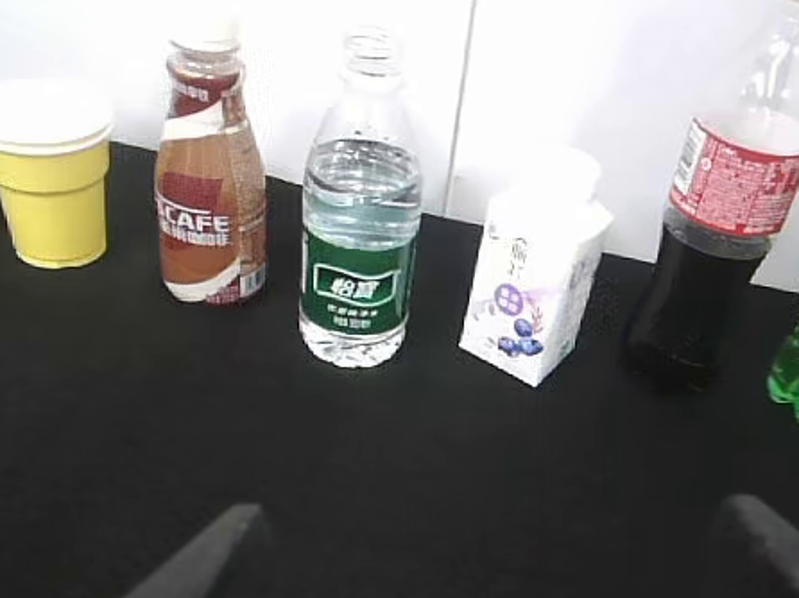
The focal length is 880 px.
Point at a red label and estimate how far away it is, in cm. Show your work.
Location: (731, 188)
Edges: (680, 170), (793, 199)
Apparent size = √((793 − 680)² + (199 − 170)²) = 117 px
Physical size ≈ 5.7 cm
Distance = focal length × physical size / apparent size = 880 × 5.7 / 117 = 42.9 cm
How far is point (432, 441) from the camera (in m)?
0.442
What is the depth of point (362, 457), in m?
0.425
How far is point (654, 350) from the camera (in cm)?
49.4
